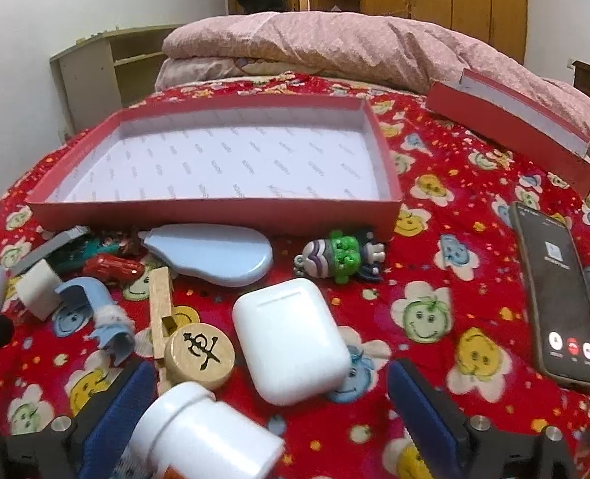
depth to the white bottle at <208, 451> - 2.8 inches
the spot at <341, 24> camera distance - 26.8 inches
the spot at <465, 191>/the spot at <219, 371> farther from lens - the spot at <465, 191>
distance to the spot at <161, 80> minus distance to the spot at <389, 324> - 25.0 inches
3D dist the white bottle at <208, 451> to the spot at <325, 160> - 8.7 inches
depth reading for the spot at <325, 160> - 9.6 inches
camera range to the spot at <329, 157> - 9.8 inches
